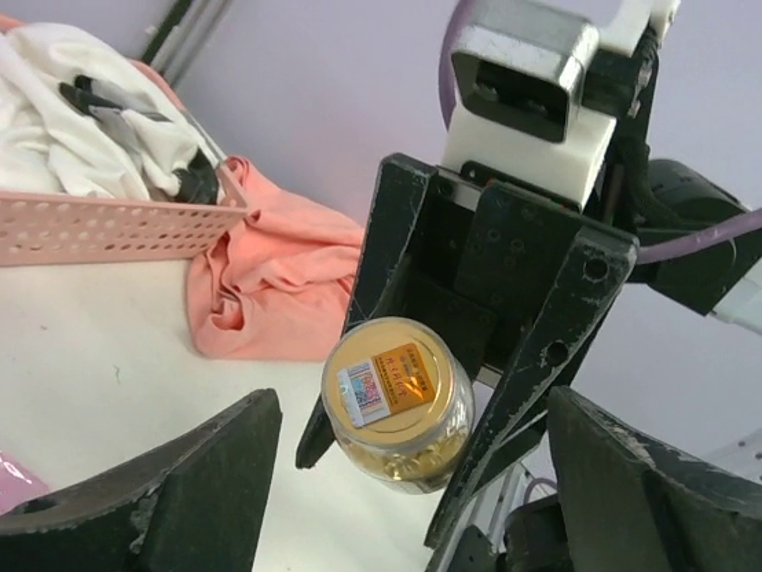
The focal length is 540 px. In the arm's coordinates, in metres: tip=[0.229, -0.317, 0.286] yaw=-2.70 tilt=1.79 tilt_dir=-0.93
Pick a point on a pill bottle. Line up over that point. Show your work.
Pill bottle: pixel (398, 392)
Going straight down, the gripper lands at: (406, 402)
Offset right in the image ≈ -0.002 m
Offset up in the image ≈ 0.003 m
Image right, in the arm's axes = (cos(yaw), sin(yaw)) = (cos(-2.70), sin(-2.70)) = (-0.904, -0.427)
Image up, in the arm's axes = (-sin(yaw), cos(yaw)) = (0.427, -0.904)
Move = offset right * image right + offset up * image up = -0.002 * (-0.904, -0.427) + 0.003 * (0.427, -0.904) = (0.003, -0.002) m
Target = tip + move = (0.229, -0.317) + (0.003, -0.002) = (0.232, -0.319) m
Distance to move = sqrt(0.003^2 + (-0.002)^2) = 0.004 m
Lined up before moving (within 0.02 m)? 0.004 < 0.02, so yes
